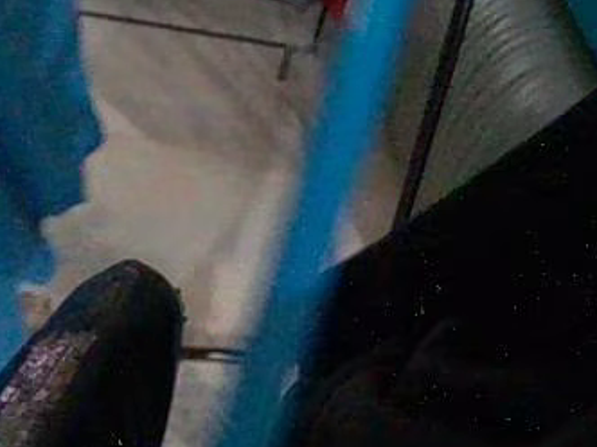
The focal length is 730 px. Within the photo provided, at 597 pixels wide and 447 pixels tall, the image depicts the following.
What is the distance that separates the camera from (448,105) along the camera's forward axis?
2.772 ft

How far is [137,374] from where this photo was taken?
0.084 metres

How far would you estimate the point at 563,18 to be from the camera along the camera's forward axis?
29.60 inches

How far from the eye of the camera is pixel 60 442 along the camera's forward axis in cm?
6.6

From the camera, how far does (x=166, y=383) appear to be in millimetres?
97

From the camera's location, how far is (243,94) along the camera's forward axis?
1142mm

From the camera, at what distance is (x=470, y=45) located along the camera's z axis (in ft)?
2.680

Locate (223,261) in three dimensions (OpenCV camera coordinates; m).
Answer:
(-0.094, 0.049, 0.935)

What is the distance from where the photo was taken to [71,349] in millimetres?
74

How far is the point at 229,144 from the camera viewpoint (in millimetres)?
1068
